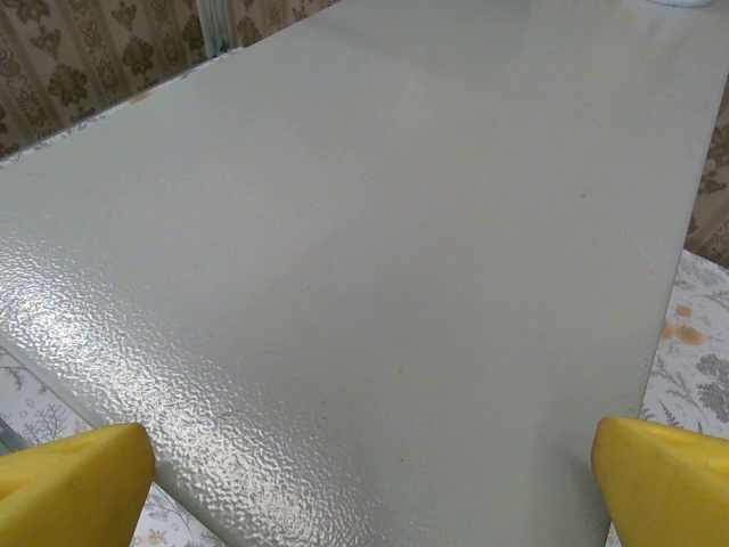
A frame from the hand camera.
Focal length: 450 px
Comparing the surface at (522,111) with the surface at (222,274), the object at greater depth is the surface at (522,111).
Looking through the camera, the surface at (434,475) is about 3.9 inches away.
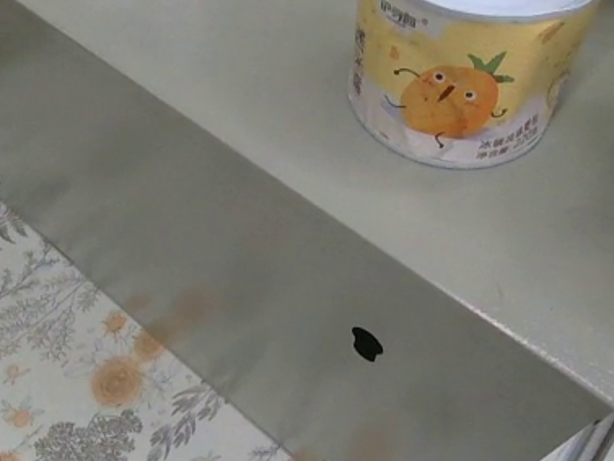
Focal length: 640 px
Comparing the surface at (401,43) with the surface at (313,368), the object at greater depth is the surface at (313,368).
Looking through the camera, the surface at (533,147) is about 8.6 inches away.
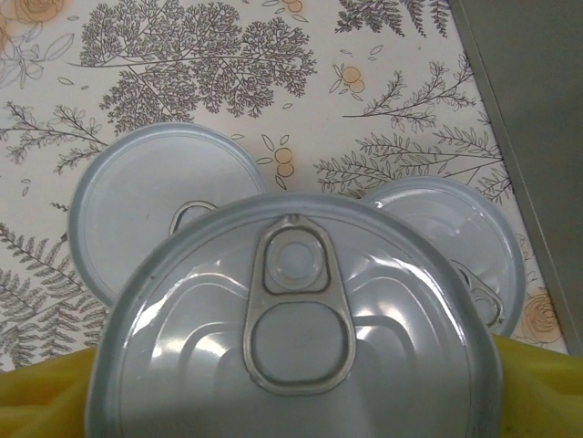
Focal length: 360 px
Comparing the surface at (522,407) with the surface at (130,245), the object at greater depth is the surface at (130,245).
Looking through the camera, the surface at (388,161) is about 7.8 inches away.
